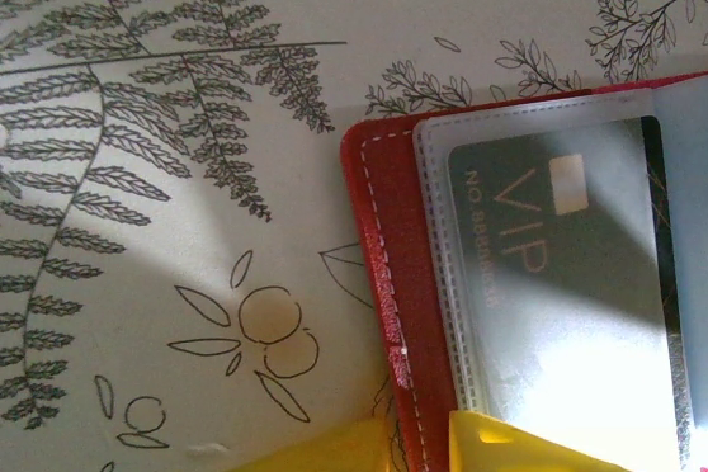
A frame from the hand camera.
Measured against the claw, the black VIP credit card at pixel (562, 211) lies right.
Aligning the fingers with the black VIP credit card, as seen in the wrist camera, takes a vertical move of 1.5 inches up.
The remaining forward travel before the fingers are even with the black VIP credit card is 0.9 inches.
